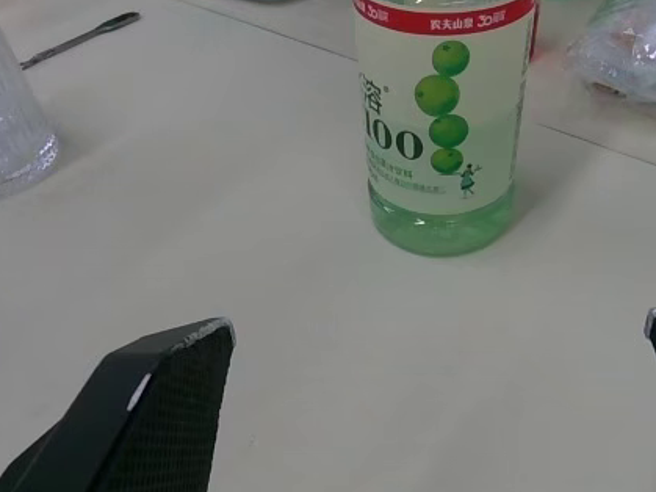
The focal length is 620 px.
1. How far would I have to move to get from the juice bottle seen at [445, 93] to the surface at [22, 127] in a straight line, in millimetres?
218 millimetres.
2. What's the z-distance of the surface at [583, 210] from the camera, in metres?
0.265 metres.
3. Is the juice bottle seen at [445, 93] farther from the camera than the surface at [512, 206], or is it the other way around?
The surface at [512, 206].
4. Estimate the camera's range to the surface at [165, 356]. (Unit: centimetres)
7.3 centimetres.
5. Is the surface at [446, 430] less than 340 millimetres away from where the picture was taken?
Yep.
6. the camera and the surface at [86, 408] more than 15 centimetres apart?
Nope.
